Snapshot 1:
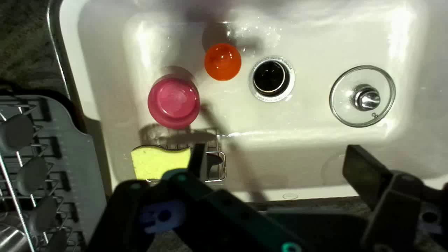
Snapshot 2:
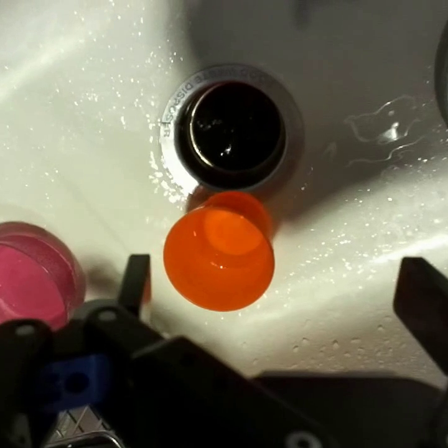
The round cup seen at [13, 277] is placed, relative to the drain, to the left in this shot.
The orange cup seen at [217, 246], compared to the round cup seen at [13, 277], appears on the right side in the image.
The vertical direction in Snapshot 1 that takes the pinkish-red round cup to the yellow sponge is down.
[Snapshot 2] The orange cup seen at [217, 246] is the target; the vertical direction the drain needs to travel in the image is down.
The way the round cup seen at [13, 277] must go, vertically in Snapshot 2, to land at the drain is up.
